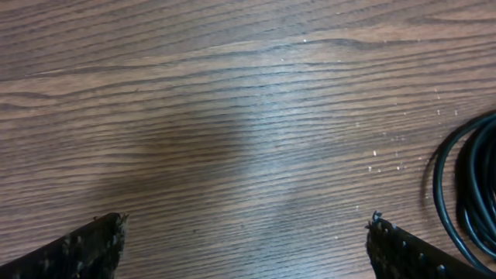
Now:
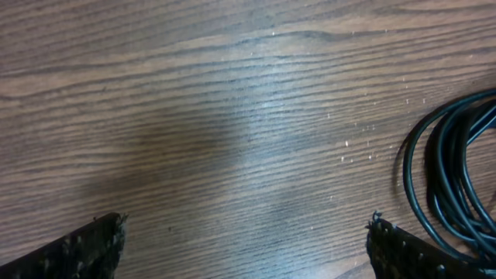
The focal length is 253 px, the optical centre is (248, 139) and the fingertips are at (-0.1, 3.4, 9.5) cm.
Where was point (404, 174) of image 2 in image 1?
[433, 186]
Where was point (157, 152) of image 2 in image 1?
[185, 154]
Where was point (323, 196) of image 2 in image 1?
[349, 205]
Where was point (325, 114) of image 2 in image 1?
[354, 122]
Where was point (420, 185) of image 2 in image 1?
[450, 199]
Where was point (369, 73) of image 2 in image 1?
[400, 82]
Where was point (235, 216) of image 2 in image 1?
[260, 222]
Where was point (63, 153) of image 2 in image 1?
[95, 152]
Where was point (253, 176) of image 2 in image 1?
[280, 182]
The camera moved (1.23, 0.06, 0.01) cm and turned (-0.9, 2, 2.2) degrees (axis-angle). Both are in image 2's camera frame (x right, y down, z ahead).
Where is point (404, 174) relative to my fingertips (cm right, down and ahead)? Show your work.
Same point in image 1: (433, 186)
Lens distortion: small, but the parallax is too slight for a reliable depth
Depth by eye ~ 16.7 cm
Right of the camera = (x - centre x) * depth / focal length = (404 - 248) * 16.7 / 253 = 10.3 cm
Down from the camera = (y - centre y) * depth / focal length = (174 - 139) * 16.7 / 253 = 2.3 cm
From the fingertips = (right, down, depth) - fingertips = (10.3, 2.3, 16.7) - (-0.1, 3.4, 9.5) = (10.4, -1.1, 7.2) cm
Would closing now pinch that exact spot? no
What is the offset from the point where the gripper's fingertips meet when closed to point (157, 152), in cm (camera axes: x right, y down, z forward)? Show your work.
Same point in image 1: (185, 154)
Lens distortion: small
With the camera's turn undone = (185, 154) rotated by (0.9, -2, -2.2) degrees = (176, 153)
Shift in x = 176 - 157 = 19 px
Pixels from centre = 176 - 248 = -72 px
Depth = (focal length * move right - pixels from centre * move ahead) / shift = (253 * 1.23 - (-72) * 0.01) / 19 = (311.19 - (-0.72)) / 19 = 311.91 / 19 = 16.4 cm
Right of the camera = (x - centre x) * depth / focal length = (157 - 248) * 16.4 / 253 = -5.9 cm
Down from the camera = (y - centre y) * depth / focal length = (152 - 139) * 16.4 / 253 = 0.8 cm
From the fingertips = (right, down, depth) - fingertips = (-5.9, 0.8, 16.4) - (-0.1, 3.4, 9.5) = (-5.8, -2.6, 6.9) cm
Would closing now pinch that exact spot? no
